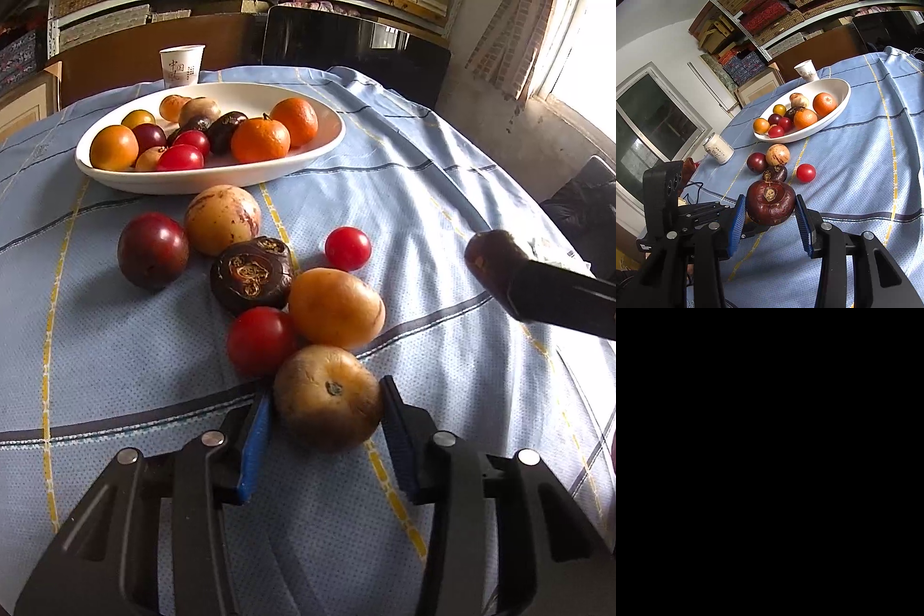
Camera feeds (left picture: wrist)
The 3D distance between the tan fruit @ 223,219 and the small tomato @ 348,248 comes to 7cm.
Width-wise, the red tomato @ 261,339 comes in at 3cm.
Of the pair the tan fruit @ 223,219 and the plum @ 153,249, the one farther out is the tan fruit.
